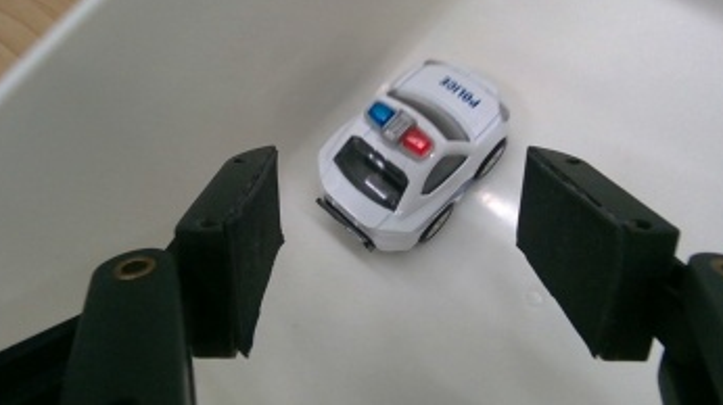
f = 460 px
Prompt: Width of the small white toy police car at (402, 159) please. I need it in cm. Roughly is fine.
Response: Close to 4 cm.

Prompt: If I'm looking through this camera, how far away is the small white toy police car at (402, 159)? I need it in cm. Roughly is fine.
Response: Its depth is about 13 cm.

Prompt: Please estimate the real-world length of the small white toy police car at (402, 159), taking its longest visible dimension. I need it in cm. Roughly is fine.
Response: That's around 6 cm.

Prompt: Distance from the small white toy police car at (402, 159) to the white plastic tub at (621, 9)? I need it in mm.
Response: I'd say 107 mm.

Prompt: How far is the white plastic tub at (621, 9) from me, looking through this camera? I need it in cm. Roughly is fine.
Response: Its depth is about 17 cm.

